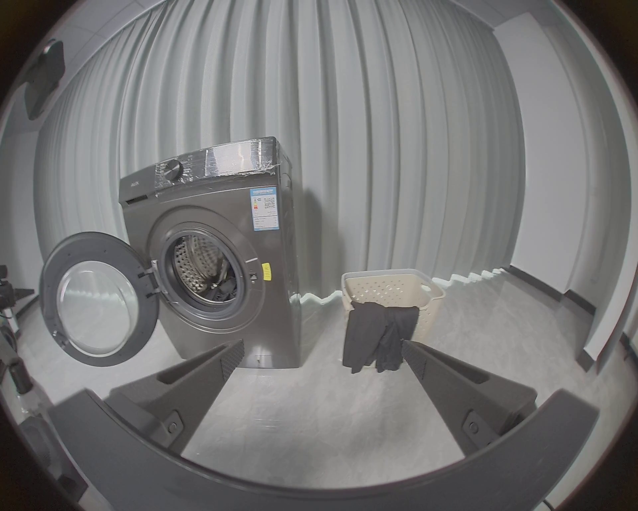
which one is more distant the point at (196, 288) or the point at (330, 408) Answer: the point at (196, 288)
How far does the point at (254, 337) lie from the point of view of this shot? Answer: 22.6 inches
closer to camera: the point at (367, 244) or the point at (387, 363)? Answer: the point at (387, 363)
distance camera the point at (222, 134) Answer: 30.5 inches
Tell me the distance from the viewpoint to the point at (472, 209). Answer: 41.2 inches
How far is the point at (330, 408) from the point at (254, 337)? Answer: 15.0 inches
